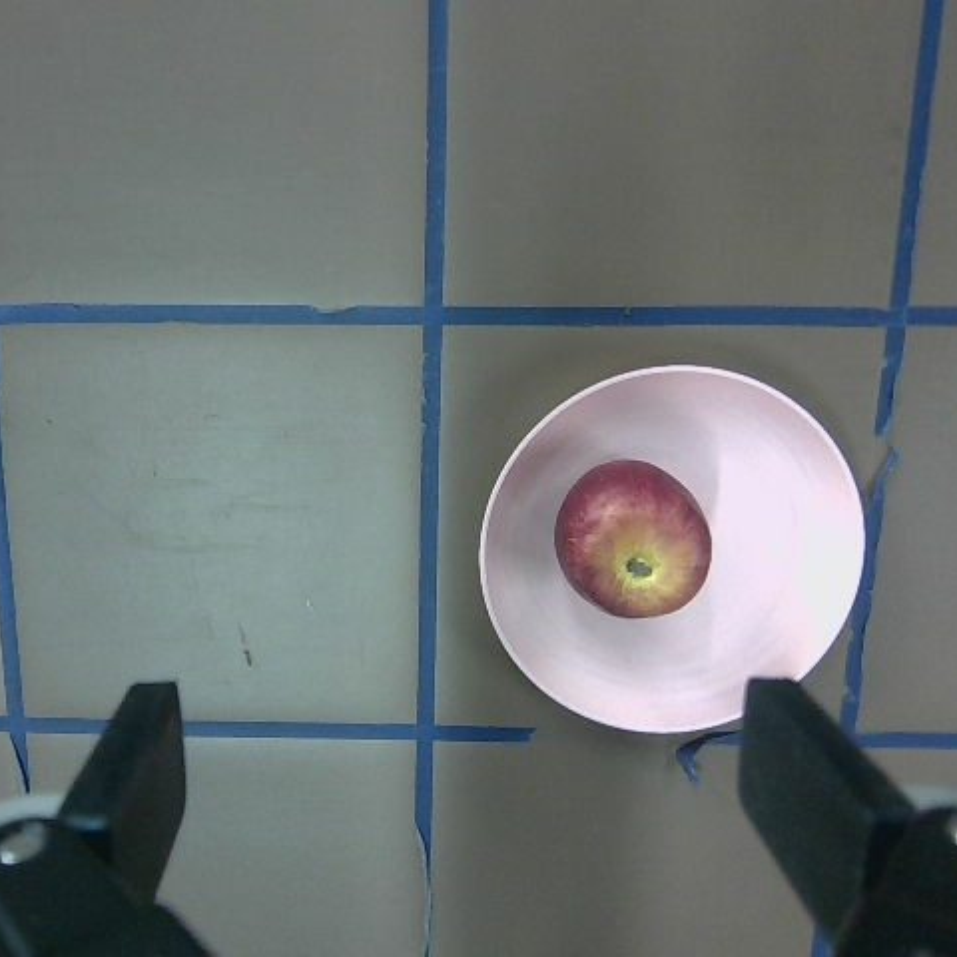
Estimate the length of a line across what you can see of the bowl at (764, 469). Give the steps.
True size ≈ 19.7 cm
Edge pixels: (507, 651), (835, 442)
Size in pixels = sqrt((835 - 507)^2 + (651 - 442)^2) = 389 px
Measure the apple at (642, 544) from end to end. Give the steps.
True size ≈ 7.4 cm
Edge pixels: (562, 505), (705, 576)
Size in pixels = sqrt((705 - 562)^2 + (576 - 505)^2) = 160 px
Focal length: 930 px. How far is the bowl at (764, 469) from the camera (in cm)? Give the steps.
Distance from the camera = focal length * true size / size in pixels = 930 * 19.7 / 389 = 47.1 cm
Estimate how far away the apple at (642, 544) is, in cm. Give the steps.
Distance from the camera = focal length * true size / size in pixels = 930 * 7.4 / 160 = 43.0 cm
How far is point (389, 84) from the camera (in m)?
0.47
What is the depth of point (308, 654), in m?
0.53
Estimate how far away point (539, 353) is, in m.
0.49
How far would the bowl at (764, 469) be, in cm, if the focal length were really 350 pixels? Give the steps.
Distance from the camera = focal length * true size / size in pixels = 350 * 19.7 / 389 = 17.7 cm
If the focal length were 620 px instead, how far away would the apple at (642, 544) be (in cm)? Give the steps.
Distance from the camera = focal length * true size / size in pixels = 620 * 7.4 / 160 = 28.7 cm
